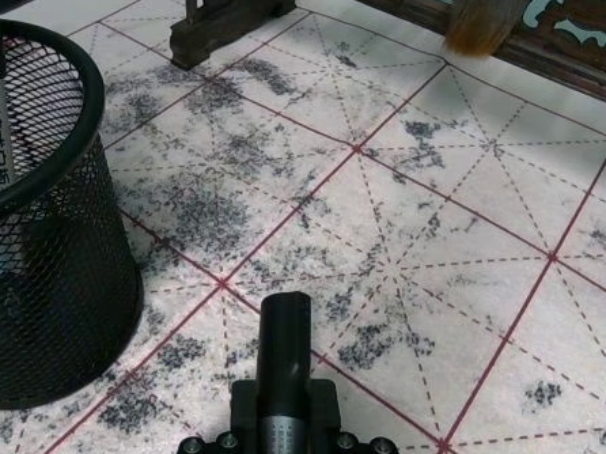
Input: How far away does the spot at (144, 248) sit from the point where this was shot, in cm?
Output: 22.0 cm.
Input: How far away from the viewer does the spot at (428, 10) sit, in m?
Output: Estimated at 0.247 m.
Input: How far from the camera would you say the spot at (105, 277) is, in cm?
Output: The depth is 16.6 cm.
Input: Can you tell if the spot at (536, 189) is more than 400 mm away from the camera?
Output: no
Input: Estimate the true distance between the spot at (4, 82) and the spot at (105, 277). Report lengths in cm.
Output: That's roughly 6.6 cm.
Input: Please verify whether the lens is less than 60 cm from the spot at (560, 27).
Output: yes
